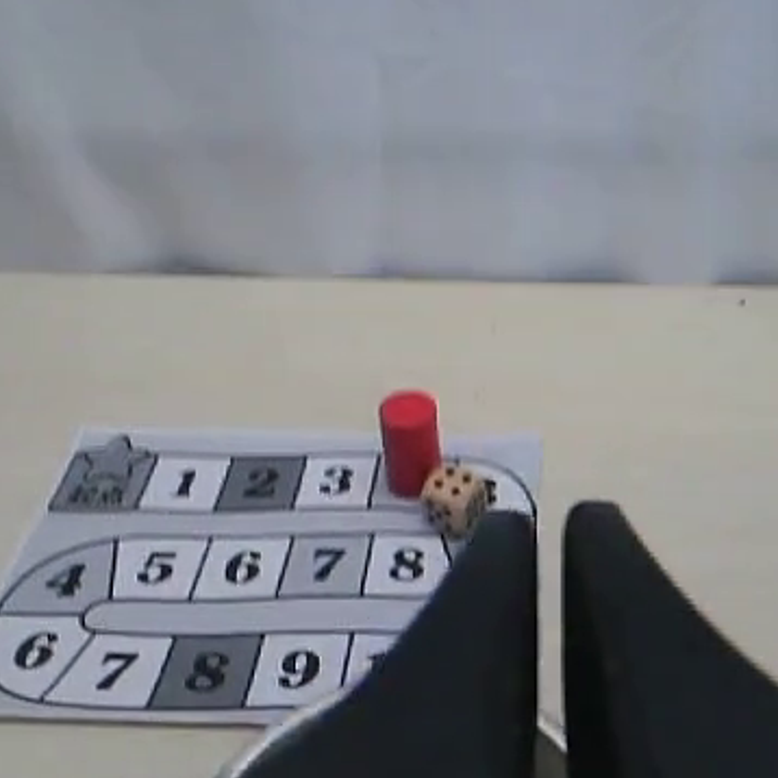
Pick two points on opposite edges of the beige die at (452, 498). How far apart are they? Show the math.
Physical size ≈ 3.7 cm
Endpoints: (432, 522), (474, 472)
Size in the image = √((474 - 432)² + (522 - 472)²) = 65 px
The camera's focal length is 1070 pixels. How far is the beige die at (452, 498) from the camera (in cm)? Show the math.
Distance = focal length · physical size / size in the image = 1070 · 3.7 / 65 = 60.9 cm
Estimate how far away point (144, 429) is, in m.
0.699
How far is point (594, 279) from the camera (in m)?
0.831
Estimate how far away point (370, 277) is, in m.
0.844
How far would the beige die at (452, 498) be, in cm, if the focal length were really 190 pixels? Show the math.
Distance = focal length · physical size / size in the image = 190 · 3.7 / 65 = 10.8 cm
